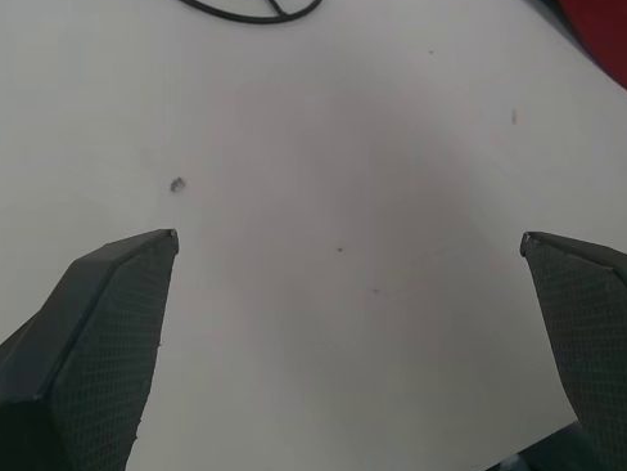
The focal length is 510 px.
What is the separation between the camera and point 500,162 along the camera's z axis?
0.984 ft

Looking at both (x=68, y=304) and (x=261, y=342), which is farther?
(x=261, y=342)

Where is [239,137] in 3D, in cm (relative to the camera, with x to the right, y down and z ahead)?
(-3.6, -4.8, 24.3)

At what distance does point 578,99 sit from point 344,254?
0.808 feet

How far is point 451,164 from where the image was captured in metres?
0.285

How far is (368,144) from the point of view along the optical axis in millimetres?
270

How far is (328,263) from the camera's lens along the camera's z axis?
22.8 centimetres

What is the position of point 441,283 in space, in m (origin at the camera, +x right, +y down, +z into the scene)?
(0.061, 0.023, 0.244)

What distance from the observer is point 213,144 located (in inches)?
9.30

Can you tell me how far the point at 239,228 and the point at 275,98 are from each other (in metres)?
0.082

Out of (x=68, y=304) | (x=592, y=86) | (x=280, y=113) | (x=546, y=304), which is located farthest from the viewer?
(x=592, y=86)

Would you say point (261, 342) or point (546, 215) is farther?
point (546, 215)

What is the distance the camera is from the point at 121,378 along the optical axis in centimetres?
7.5

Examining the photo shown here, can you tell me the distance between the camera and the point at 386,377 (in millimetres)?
213

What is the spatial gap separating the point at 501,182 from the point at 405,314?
4.46 inches

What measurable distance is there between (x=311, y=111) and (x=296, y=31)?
6.1 centimetres

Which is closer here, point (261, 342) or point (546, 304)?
point (546, 304)

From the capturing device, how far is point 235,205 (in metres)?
0.225

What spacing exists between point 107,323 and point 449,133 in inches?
10.25

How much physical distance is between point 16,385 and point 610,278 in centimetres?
8.2

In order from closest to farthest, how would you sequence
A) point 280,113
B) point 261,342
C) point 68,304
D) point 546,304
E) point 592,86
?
point 68,304 < point 546,304 < point 261,342 < point 280,113 < point 592,86

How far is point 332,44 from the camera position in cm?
29.8

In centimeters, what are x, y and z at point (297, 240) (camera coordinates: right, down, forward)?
(-0.7, 0.2, 22.8)
